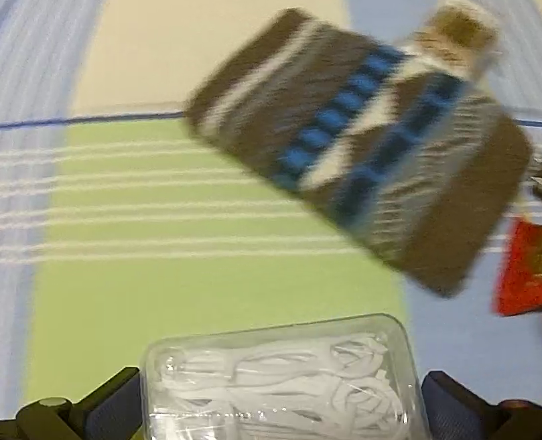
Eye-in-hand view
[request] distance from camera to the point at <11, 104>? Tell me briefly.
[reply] The camera is 233 millimetres from the point at <11, 104>.
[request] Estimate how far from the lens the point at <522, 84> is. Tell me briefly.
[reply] That's 255 millimetres.
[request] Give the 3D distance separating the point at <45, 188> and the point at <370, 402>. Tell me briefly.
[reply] They're about 164 millimetres apart.
